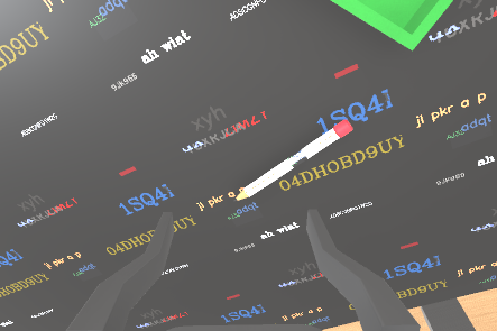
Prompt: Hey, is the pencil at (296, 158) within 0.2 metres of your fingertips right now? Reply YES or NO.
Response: YES

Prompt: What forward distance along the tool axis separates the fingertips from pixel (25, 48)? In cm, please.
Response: about 5.8 centimetres

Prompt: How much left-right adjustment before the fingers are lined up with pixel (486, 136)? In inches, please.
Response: right: 6.4 inches

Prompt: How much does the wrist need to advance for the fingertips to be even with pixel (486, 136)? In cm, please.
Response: about 5.3 centimetres

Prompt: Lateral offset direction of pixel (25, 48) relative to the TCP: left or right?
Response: left

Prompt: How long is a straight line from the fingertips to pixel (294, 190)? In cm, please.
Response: about 7.8 centimetres

